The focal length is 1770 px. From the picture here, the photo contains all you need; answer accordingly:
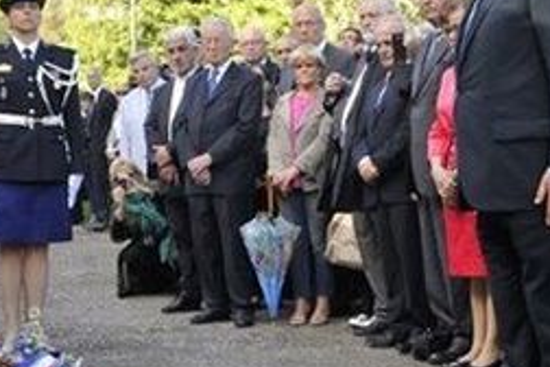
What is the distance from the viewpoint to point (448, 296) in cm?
970

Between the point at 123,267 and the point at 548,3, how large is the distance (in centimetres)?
805

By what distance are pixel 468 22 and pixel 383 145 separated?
12.3ft

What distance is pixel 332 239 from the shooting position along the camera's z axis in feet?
37.4

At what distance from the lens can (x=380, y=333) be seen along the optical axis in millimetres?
10614

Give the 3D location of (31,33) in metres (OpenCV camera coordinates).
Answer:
(-1.31, -0.80, 9.59)

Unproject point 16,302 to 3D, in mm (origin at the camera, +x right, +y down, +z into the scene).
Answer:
(-1450, 667, 9967)

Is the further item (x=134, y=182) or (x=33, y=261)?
(x=134, y=182)

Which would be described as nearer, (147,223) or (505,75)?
(505,75)

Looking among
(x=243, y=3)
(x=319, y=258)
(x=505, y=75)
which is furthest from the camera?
(x=243, y=3)

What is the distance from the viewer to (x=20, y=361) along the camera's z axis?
5776 millimetres

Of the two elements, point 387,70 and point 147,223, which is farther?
point 147,223

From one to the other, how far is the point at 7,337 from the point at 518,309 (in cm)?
392

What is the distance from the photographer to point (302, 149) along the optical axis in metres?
11.6

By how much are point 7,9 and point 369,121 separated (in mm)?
2222

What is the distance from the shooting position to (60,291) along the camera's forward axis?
47.3 feet

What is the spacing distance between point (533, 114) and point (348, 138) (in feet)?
14.7

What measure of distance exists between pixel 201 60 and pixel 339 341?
106 inches

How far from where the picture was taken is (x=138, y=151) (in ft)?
51.7

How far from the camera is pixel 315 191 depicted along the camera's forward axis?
1168 cm

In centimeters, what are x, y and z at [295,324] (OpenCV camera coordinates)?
(14, 93, 1177)

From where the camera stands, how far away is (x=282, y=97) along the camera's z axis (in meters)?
11.9

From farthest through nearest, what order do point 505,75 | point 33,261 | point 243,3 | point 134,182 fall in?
point 243,3, point 134,182, point 33,261, point 505,75
